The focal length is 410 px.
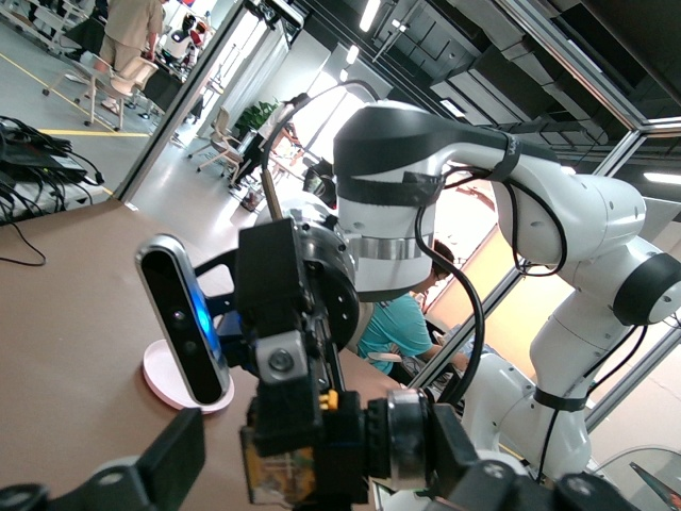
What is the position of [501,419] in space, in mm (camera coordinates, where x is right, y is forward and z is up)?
(296, 771, -301)

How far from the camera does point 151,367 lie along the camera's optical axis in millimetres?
735

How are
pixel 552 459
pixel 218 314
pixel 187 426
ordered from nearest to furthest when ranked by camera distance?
pixel 187 426 → pixel 218 314 → pixel 552 459

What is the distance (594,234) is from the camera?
51.0cm

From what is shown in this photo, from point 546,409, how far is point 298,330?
26.61 inches

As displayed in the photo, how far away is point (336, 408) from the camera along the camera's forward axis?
6.28 inches

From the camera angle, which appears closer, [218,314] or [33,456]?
[218,314]

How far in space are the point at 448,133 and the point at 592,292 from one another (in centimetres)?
34.7

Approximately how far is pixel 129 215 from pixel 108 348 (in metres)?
0.636

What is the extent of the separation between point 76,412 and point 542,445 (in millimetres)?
729

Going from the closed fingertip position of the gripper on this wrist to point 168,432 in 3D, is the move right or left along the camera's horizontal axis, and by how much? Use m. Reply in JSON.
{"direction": "left", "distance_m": 0.046}

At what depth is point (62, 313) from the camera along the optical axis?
0.726 meters

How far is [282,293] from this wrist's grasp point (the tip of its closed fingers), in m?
0.052

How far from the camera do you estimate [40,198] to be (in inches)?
38.42

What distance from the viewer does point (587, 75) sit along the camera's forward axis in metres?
1.227

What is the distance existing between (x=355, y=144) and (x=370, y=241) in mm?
101

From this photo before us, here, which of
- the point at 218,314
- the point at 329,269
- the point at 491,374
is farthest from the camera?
the point at 491,374

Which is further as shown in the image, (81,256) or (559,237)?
(81,256)

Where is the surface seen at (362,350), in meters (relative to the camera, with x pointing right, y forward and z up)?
(0.081, 1.824, -0.401)

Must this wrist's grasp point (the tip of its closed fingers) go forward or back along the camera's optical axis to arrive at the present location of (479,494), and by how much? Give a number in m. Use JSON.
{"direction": "back", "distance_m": 0.068}

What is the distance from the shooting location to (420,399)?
0.159 m

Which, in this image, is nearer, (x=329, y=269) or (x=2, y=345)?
(x=329, y=269)

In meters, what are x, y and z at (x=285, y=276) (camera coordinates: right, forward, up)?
(-0.026, 0.182, -0.007)

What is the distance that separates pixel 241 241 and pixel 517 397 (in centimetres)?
71.7

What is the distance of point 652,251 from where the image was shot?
0.542 meters

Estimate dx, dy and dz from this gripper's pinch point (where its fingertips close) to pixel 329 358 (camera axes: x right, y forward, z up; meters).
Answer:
(0.002, 0.083, 0.003)

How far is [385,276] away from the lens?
1.472ft
